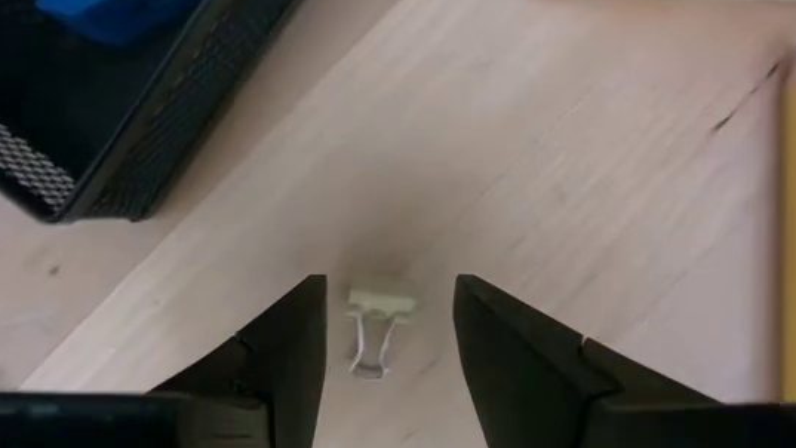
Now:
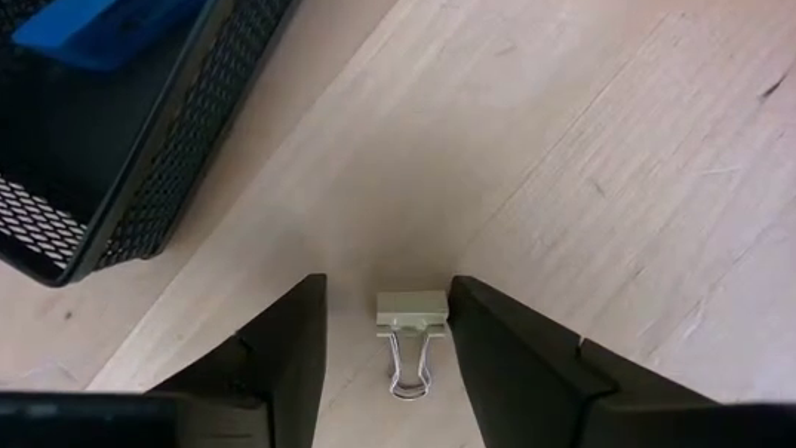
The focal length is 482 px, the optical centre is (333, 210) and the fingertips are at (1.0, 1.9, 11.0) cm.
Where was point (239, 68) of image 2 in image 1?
[240, 51]
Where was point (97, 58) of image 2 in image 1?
[108, 32]
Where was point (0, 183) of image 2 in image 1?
[7, 136]
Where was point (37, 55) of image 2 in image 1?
[56, 23]
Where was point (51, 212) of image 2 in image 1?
[50, 167]
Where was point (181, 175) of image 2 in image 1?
[175, 143]
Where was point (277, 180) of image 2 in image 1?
[267, 160]
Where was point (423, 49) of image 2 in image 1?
[411, 53]
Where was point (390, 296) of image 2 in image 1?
[365, 280]
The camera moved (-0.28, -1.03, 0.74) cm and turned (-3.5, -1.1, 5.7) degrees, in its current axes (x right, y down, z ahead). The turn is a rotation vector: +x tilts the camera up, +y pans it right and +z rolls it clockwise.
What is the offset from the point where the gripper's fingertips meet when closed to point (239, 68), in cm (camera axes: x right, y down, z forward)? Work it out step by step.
Match in image 1: (240, 51)
Lens distortion: small
Without the rotation = (240, 51) rotated by (3.5, 1.1, -5.7) degrees = (231, 28)
Parallax in y = 28 - 68 = -40 px
Pixels from centre = 28 - 210 = -182 px
Depth = (focal length * move down - pixels from centre * move ahead) / parallax = (482 * (-1.03) - (-182) * 0.74) / (-40) = (-496.46 - (-134.68)) / (-40) = -361.78 / (-40) = 9.0 cm
Right of the camera = (x - centre x) * depth / focal length = (239 - 333) * 9.0 / 482 = -1.8 cm
Down from the camera = (y - centre y) * depth / focal length = (68 - 210) * 9.0 / 482 = -2.7 cm
Offset = (right, down, depth) - fingertips = (-1.8, -2.7, 9.0) - (1.0, 1.9, 11.0) = (-2.8, -4.6, -2.0) cm
Would the fingertips close on that exact spot? no
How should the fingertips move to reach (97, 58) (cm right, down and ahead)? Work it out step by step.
Match in image 1: (108, 32)
Lens distortion: small
Without the rotation = (108, 32) rotated by (3.5, 1.1, -5.7) degrees = (96, 23)
Parallax in y = 23 - 58 = -35 px
Pixels from centre = 23 - 210 = -187 px
Depth = (focal length * move down - pixels from centre * move ahead) / parallax = (482 * (-1.03) - (-187) * 0.74) / (-35) = (-496.46 - (-138.38)) / (-35) = -358.08 / (-35) = 10.2 cm
Right of the camera = (x - centre x) * depth / focal length = (97 - 333) * 10.2 / 482 = -5.0 cm
Down from the camera = (y - centre y) * depth / focal length = (58 - 210) * 10.2 / 482 = -3.2 cm
Offset = (right, down, depth) - fingertips = (-5.0, -3.2, 10.2) - (1.0, 1.9, 11.0) = (-6.0, -5.1, -0.8) cm
Would the fingertips close on that exact spot? no
